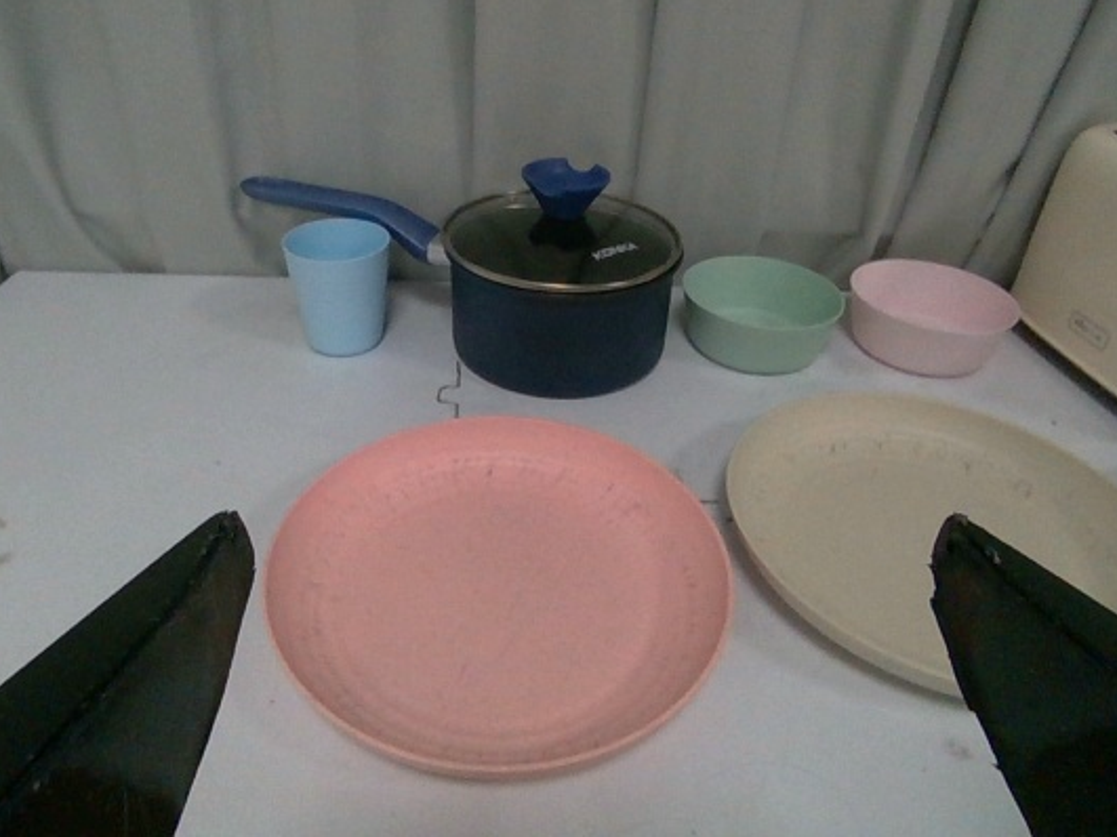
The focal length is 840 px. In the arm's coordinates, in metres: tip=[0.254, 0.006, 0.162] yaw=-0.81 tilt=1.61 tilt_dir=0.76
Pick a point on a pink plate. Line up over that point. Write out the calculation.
Pink plate: pixel (499, 596)
Going straight down, the gripper lands: below the picture
Offset right in the picture ≈ 0.001 m
Offset up in the picture ≈ 0.237 m
Picture right, in the arm's axes = (cos(yaw), sin(yaw)) = (cos(-0.81), sin(-0.81)) = (0.689, -0.724)
Picture up, in the arm's axes = (-sin(yaw), cos(yaw)) = (0.724, 0.689)
Move = offset right × picture right + offset up × picture up = 0.001 × (0.689, -0.724) + 0.237 × (0.724, 0.689) = (0.172, 0.163) m
Target = tip + move = (0.254, 0.006) + (0.172, 0.163) = (0.426, 0.169) m
Distance to move = √(0.172² + 0.163²) = 0.237 m
Lined up already (within 0.02 m)? 0.237 ≥ 0.02, so no
